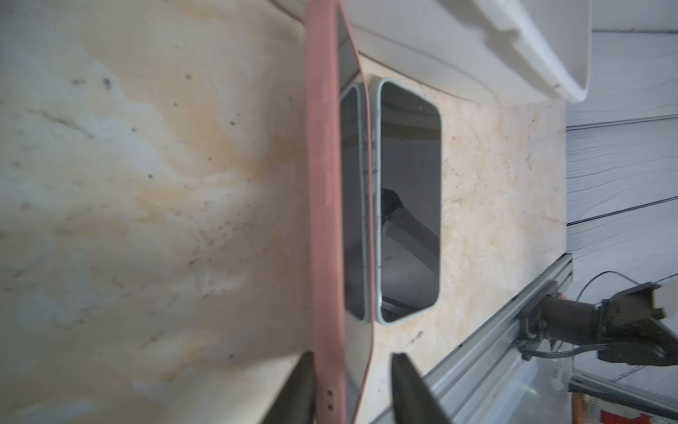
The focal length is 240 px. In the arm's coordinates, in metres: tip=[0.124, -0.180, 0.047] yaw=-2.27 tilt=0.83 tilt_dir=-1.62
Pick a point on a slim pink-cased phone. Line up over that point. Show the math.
Slim pink-cased phone: at (330, 345)
Spot straight below the gripper: (302, 328)
Offset right in the image ~ -0.018 m (as if seen from straight overhead; perspective puts the point's pixel right of the landing spot)
Offset up in the image ~ 0.015 m (as if seen from straight overhead; perspective puts the point's pixel below the landing spot)
Image right, in the arm's axes = (cos(yaw), sin(yaw)) = (cos(-2.27), sin(-2.27)) = (-0.644, -0.765)
Image up, in the arm's axes = (-sin(yaw), cos(yaw)) = (0.765, -0.644)
Move = offset right * image right + offset up * image up = -0.018 * (-0.644, -0.765) + 0.015 * (0.765, -0.644) = (0.023, 0.004) m
Goal = tip + move = (0.124, -0.180) + (0.023, 0.004) = (0.147, -0.176) m
Length of the move = sqrt(0.023**2 + 0.004**2) = 0.023 m
Lined up before the move (within 0.02 m)? 0.023 >= 0.02, so no
